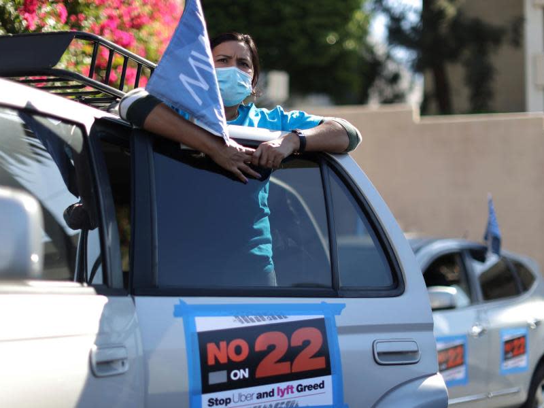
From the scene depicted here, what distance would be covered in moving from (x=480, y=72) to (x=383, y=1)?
3530 mm

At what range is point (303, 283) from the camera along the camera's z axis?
9.99 feet

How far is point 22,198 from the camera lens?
6.19ft

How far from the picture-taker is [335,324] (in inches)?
117

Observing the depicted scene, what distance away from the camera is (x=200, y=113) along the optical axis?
2824 millimetres

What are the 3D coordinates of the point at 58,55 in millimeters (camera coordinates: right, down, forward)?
(-688, -478, 2877)

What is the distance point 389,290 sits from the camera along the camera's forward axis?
3.26 metres

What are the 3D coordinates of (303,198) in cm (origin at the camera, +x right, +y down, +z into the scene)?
(12, -2, 347)

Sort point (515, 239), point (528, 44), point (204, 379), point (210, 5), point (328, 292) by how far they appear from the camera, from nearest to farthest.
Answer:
point (204, 379)
point (328, 292)
point (515, 239)
point (528, 44)
point (210, 5)

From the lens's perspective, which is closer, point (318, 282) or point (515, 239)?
point (318, 282)

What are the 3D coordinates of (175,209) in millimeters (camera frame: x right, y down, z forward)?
(-301, 16, 2786)

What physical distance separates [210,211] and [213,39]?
4.19ft

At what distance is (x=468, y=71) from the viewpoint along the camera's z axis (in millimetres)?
24813

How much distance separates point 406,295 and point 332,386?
520 mm

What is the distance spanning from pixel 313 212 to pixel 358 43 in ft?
90.2

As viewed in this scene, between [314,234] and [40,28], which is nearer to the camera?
[314,234]

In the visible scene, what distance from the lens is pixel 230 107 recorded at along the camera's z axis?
3553mm

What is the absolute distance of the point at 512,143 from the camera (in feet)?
38.4

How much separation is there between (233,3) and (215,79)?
26.7 metres

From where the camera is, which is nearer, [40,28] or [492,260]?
[40,28]

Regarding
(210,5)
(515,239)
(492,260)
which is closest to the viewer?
(492,260)

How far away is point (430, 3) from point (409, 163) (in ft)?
47.5

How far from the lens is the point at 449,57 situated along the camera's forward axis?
82.7 feet
